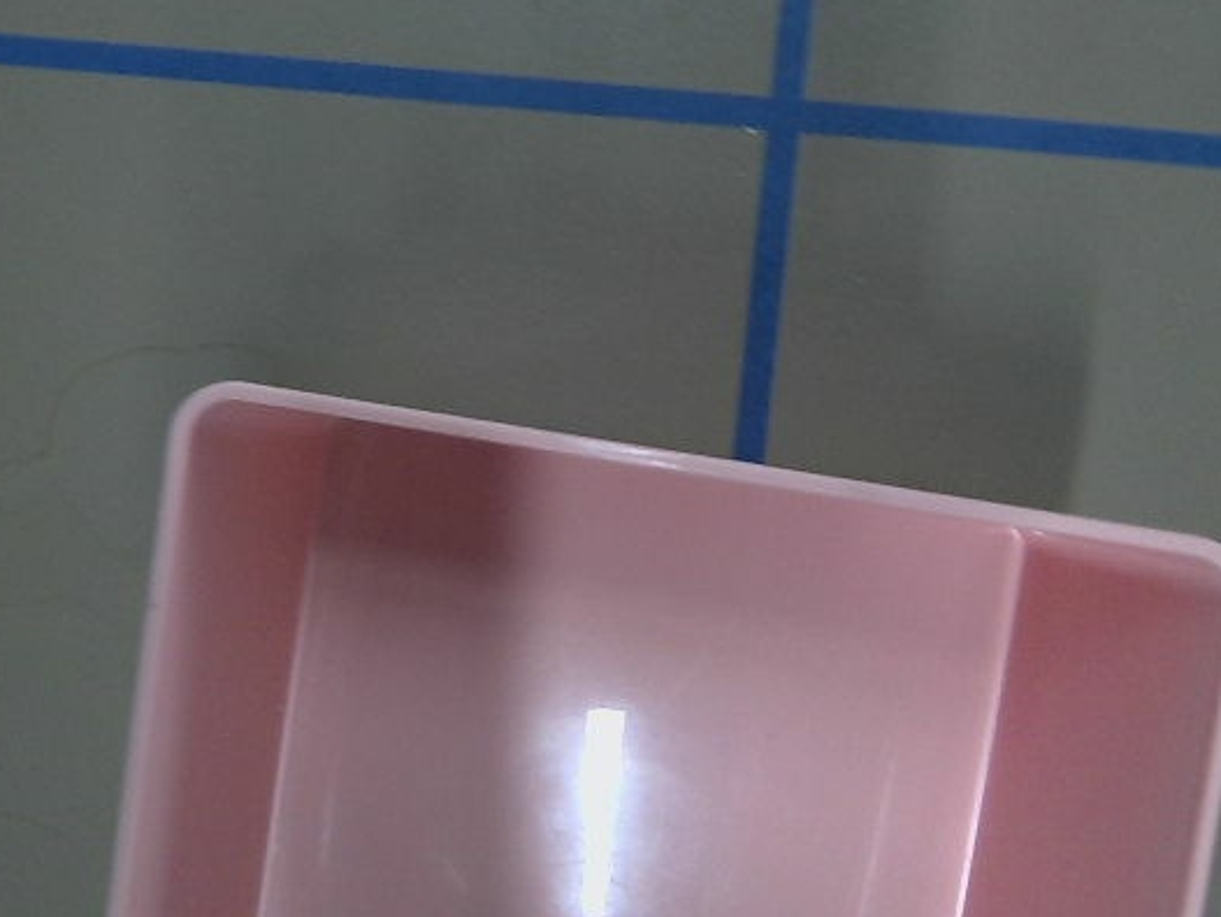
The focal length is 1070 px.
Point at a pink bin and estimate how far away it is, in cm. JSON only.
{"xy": [497, 690], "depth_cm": 34.5}
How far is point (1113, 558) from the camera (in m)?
0.282
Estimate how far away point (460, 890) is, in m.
0.348
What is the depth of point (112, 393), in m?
0.355
